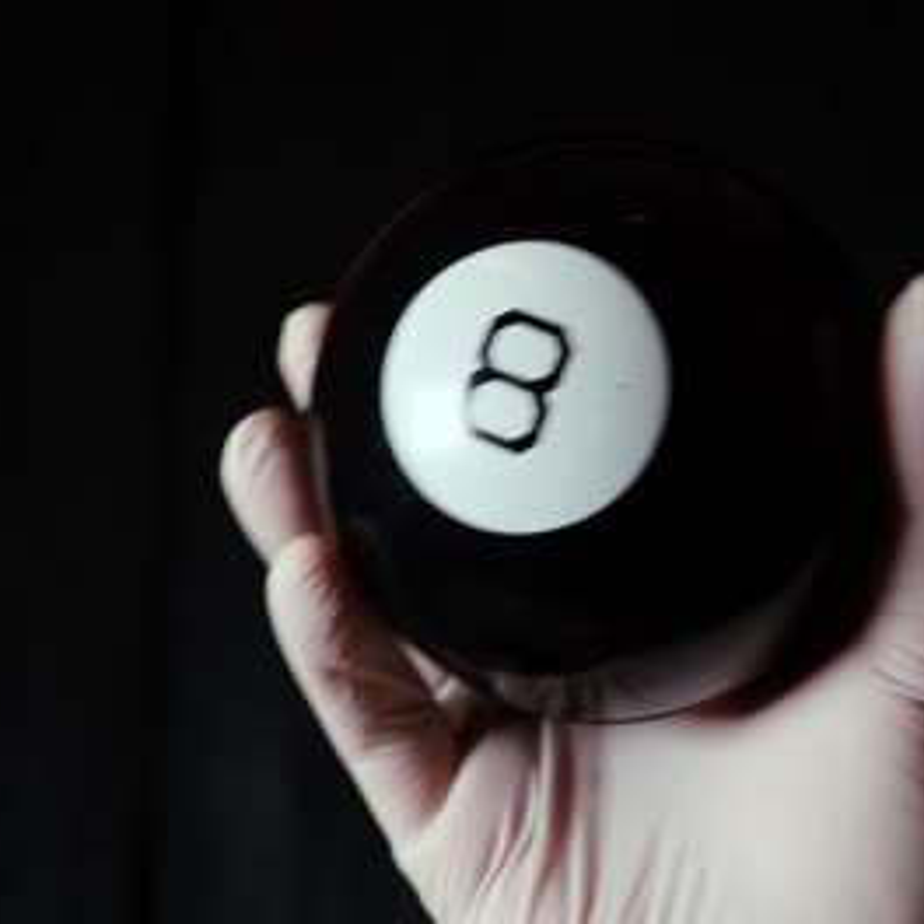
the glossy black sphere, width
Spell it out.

Ten centimetres

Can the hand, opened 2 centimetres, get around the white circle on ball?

No

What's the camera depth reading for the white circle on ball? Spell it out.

Thirty-nine centimetres

